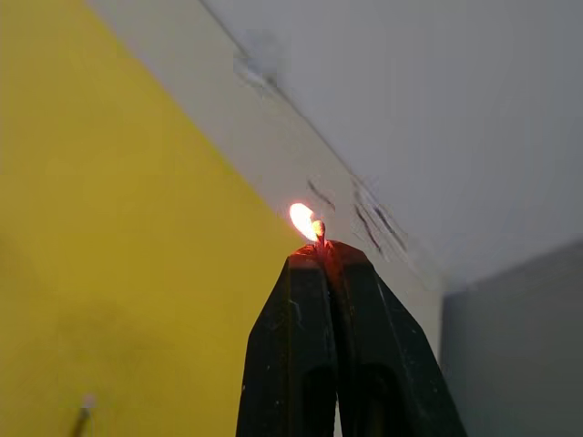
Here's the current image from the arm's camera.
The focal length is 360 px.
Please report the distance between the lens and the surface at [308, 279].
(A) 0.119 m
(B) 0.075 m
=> (B) 0.075 m
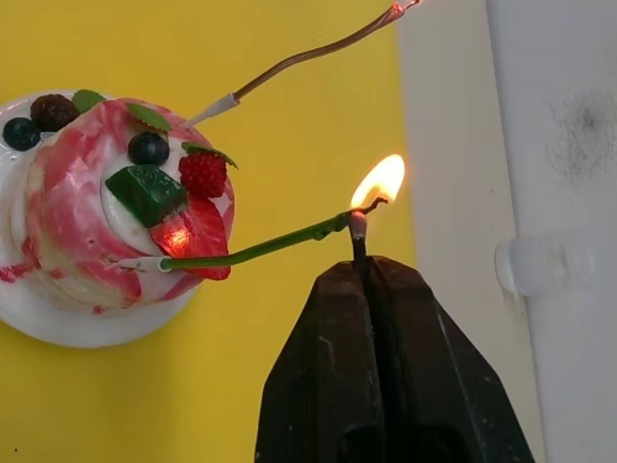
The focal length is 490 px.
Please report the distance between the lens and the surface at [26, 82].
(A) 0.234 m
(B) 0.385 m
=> (A) 0.234 m
